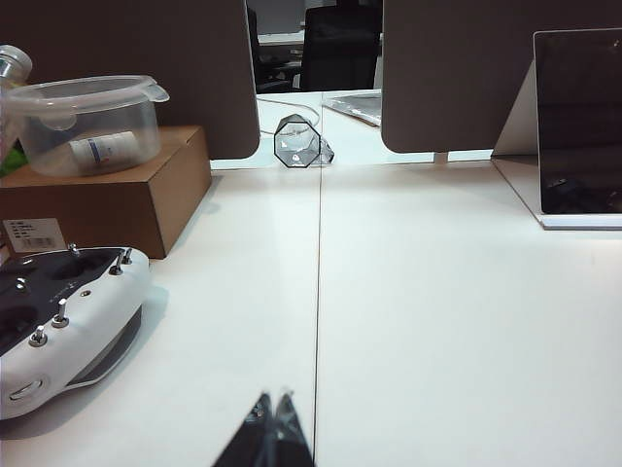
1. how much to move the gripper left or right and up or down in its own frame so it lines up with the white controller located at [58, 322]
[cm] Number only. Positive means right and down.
(-16.3, 11.2)
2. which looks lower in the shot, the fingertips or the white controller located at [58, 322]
the fingertips
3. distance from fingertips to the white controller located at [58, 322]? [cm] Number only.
25.5
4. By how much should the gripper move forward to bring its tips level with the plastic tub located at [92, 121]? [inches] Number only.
15.1
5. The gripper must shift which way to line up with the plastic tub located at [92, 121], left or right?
left
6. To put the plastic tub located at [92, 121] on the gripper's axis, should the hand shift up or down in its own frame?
down
